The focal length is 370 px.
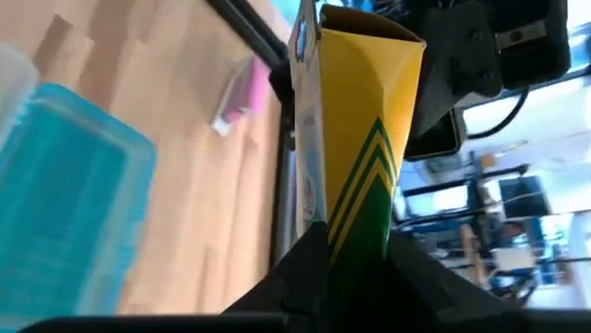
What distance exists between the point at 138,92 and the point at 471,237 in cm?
399.3

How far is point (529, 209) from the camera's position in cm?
382.0

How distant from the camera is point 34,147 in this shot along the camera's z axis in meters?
0.37

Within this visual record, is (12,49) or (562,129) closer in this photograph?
(12,49)

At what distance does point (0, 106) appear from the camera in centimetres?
33.7

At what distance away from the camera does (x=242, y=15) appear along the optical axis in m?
0.74

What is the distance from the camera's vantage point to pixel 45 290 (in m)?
0.34

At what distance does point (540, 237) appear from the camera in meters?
3.75

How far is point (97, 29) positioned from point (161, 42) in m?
0.10

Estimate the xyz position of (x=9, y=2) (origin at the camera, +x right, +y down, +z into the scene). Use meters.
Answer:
(-0.284, -0.162, 0.383)

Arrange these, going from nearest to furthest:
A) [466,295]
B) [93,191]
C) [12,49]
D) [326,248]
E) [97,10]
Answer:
[466,295]
[326,248]
[12,49]
[93,191]
[97,10]

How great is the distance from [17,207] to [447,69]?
375 millimetres

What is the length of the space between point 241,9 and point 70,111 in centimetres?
44.5

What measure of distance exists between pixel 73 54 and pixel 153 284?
27.8 centimetres

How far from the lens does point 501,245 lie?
12.352 feet

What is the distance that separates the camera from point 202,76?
61.4 centimetres

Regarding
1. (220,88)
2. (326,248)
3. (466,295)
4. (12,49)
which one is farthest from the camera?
(220,88)

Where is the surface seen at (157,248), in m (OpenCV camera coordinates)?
(-0.169, 0.101, 0.458)

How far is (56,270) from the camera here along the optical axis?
35.5 cm

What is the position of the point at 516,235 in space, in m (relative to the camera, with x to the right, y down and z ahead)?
(2.346, 0.729, 3.781)

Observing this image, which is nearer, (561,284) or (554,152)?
(561,284)

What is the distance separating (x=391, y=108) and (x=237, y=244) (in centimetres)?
52.4

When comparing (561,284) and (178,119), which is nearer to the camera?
(178,119)
